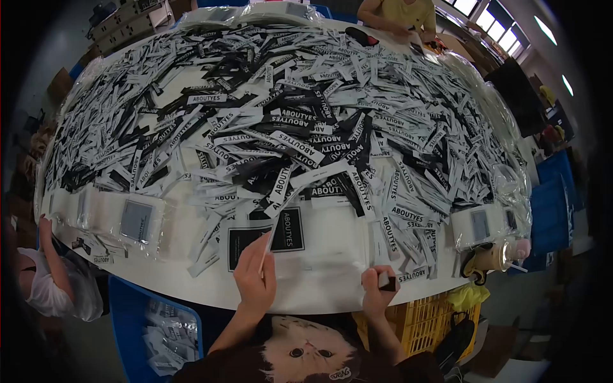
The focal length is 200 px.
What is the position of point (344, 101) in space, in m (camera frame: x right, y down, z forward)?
(0.108, -0.234, 0.469)

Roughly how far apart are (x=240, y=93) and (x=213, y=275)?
1.567 feet

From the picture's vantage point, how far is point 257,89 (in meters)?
0.486

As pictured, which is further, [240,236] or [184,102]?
[184,102]

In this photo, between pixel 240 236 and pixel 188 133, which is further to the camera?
pixel 188 133

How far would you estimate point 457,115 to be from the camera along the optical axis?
557mm

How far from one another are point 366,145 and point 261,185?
0.263 metres

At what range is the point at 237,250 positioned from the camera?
34.2 cm

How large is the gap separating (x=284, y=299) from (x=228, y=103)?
503mm

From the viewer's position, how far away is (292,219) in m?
0.376

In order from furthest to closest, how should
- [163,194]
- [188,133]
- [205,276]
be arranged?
[188,133] > [163,194] > [205,276]

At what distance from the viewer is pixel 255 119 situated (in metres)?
0.438

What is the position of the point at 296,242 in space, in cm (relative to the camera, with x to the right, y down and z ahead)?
(-1.2, 9.7, 35.8)

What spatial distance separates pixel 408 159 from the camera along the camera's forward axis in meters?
0.477

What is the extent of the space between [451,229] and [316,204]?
392 mm

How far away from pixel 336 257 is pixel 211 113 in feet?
1.541

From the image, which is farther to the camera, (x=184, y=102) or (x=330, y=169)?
(x=184, y=102)

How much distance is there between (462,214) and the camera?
41.2cm

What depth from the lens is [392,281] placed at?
0.874 feet

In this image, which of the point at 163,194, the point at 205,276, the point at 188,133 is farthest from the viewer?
the point at 188,133

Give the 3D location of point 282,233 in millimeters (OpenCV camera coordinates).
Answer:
(-39, 80, 362)

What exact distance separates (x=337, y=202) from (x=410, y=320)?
442mm

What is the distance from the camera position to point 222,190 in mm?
358
